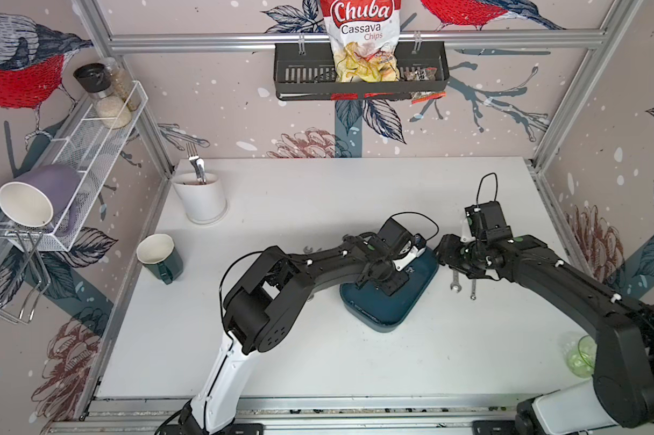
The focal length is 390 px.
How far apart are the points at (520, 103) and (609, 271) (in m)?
0.51
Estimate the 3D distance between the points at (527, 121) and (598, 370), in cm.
88.8
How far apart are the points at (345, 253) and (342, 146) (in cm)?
62.9
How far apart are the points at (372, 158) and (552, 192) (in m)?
0.57
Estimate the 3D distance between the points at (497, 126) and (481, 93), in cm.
14.5
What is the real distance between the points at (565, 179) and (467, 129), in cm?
31.8
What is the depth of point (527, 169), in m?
1.22
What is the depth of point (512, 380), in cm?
83.8
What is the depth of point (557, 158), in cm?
119.7
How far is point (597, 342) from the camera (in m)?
0.47
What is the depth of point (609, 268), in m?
0.97
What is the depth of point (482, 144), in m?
1.24
